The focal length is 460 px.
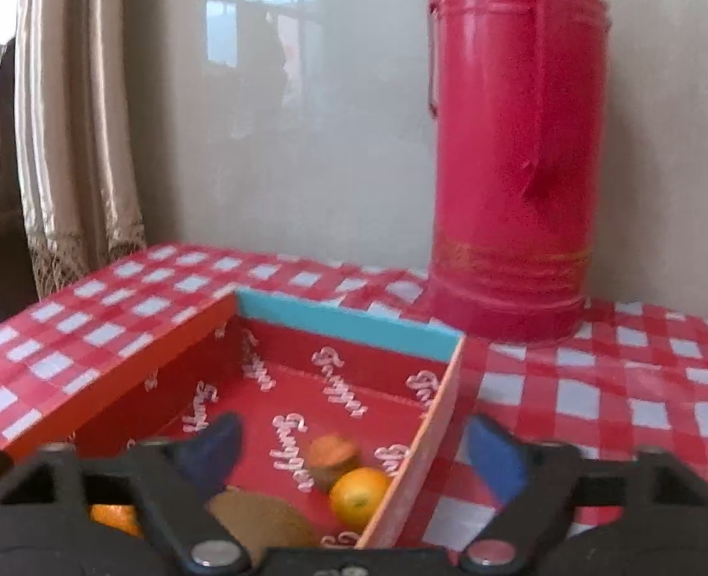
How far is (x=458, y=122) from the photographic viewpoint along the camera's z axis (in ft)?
1.09

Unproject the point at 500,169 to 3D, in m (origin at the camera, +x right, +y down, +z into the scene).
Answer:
(0.105, -0.085, 0.317)

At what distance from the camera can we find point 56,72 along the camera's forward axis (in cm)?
49.8

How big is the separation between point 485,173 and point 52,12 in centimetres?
60.5

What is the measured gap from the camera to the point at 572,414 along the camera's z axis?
0.28 metres

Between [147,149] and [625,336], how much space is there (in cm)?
67.3

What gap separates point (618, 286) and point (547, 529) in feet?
1.52

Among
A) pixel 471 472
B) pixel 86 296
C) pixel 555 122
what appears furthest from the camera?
pixel 86 296

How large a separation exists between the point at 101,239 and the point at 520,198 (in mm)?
585

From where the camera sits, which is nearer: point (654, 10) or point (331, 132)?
point (654, 10)

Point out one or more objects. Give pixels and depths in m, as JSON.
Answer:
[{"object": "kiwi", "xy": [262, 521], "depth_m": 0.161}, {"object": "small mandarin", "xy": [359, 495], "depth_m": 0.190}]

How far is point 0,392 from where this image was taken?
28.7 cm

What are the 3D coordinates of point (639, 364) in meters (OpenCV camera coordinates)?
(0.222, 0.057, 0.311)

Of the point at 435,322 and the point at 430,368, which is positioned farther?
the point at 435,322

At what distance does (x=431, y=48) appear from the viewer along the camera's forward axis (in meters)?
0.37

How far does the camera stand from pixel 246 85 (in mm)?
542

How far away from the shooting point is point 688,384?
0.28 m

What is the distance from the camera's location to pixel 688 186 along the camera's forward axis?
379 mm
